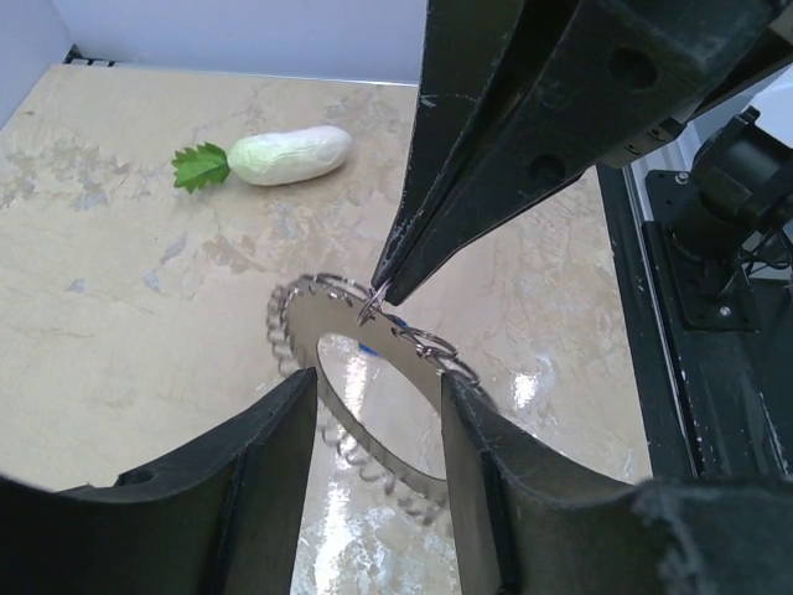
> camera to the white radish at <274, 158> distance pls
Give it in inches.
It's 19.2 inches away.
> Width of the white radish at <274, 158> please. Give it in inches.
I'd put it at 2.0 inches.
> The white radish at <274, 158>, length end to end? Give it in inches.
I'd put the white radish at <274, 158> at 5.0 inches.
